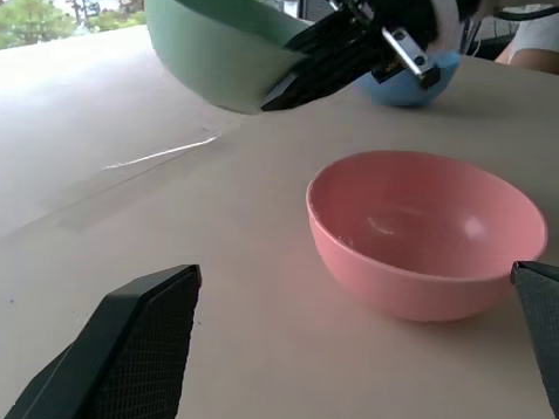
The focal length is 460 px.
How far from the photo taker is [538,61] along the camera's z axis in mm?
876

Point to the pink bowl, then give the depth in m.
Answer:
[428,231], 0.307 m

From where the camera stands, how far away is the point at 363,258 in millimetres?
221

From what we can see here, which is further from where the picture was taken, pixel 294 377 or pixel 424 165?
pixel 424 165

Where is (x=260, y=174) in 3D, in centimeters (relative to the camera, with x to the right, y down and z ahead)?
(-1.5, -2.8, 39.3)

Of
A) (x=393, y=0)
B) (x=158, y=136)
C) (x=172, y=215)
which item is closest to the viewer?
(x=393, y=0)

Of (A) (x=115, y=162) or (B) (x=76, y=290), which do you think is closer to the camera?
(B) (x=76, y=290)

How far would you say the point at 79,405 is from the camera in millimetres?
59

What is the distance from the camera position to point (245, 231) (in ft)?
1.045

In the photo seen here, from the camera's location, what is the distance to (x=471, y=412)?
0.203 metres

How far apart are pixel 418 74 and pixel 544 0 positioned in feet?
0.442

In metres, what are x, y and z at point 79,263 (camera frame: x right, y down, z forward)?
(-0.123, 0.034, 0.291)

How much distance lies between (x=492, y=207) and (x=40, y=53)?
65.3cm

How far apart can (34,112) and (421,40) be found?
39.6 cm

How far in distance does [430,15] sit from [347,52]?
0.174 feet

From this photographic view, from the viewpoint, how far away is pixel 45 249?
0.303m

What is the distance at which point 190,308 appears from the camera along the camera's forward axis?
0.318 feet

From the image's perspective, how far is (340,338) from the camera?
240mm
